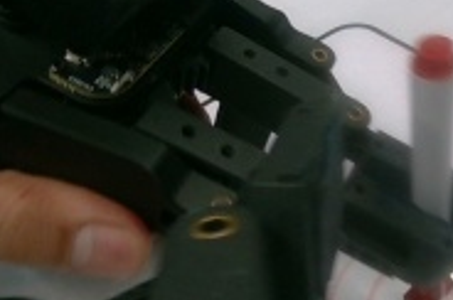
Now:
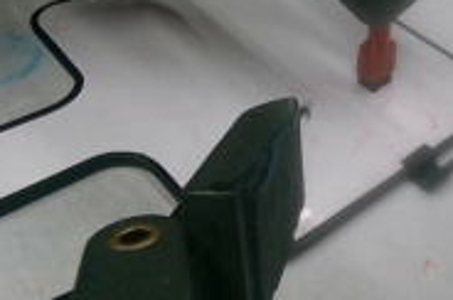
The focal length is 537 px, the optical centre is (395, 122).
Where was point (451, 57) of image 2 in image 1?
out of view
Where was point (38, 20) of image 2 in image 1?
hidden
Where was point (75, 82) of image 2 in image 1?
hidden
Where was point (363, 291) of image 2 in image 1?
out of view
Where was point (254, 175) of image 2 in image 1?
on the gripper
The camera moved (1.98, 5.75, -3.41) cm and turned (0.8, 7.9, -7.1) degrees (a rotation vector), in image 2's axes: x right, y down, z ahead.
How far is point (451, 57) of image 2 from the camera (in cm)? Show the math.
Same point in image 1: out of view, so can't triangulate
Depth by eye ≈ 29.6 cm
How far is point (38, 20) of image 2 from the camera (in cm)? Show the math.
Same point in image 1: hidden, so can't triangulate
Depth by eye ≈ 27.1 cm
